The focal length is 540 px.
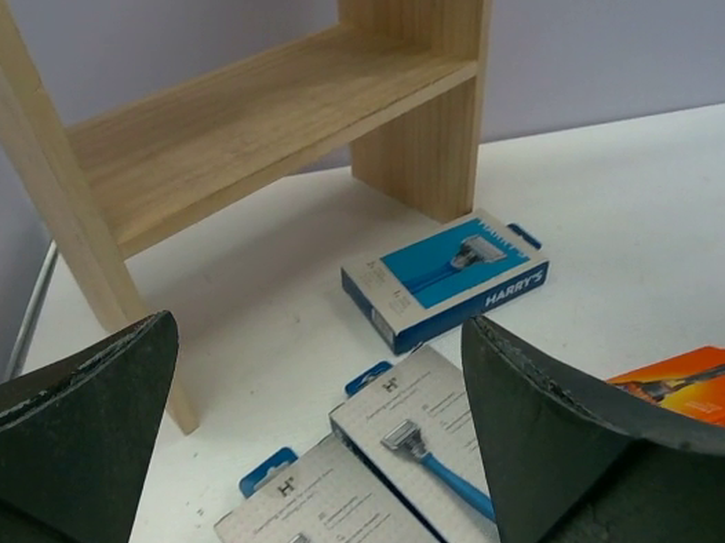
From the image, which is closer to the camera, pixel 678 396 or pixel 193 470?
pixel 678 396

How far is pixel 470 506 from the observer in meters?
0.39

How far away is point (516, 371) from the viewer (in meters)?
0.10

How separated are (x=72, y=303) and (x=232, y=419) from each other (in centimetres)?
26.8

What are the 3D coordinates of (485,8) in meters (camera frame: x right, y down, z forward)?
(0.112, -0.238, 0.489)

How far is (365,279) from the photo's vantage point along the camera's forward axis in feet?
1.86

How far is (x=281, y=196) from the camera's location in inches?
29.20

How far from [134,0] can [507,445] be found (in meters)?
0.66

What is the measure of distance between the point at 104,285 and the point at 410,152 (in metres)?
0.40

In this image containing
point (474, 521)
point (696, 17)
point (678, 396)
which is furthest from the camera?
point (696, 17)

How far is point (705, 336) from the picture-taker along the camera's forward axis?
529mm

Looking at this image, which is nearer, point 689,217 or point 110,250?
point 110,250

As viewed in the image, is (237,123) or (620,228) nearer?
(237,123)

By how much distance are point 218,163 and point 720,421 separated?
403 millimetres

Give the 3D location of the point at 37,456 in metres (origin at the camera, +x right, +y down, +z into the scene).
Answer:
(-0.049, 0.028, 0.079)

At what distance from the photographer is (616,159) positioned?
2.503 ft

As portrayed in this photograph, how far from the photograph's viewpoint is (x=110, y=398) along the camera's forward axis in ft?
0.34

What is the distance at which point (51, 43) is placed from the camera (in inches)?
23.87

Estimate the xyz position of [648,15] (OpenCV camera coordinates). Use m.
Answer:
(0.390, -0.349, 0.742)

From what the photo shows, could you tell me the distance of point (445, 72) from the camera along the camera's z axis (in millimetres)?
503

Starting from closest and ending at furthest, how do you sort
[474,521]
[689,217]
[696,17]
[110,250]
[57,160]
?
[57,160] → [110,250] → [474,521] → [689,217] → [696,17]

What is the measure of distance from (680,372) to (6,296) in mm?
703

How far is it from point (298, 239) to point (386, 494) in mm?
354
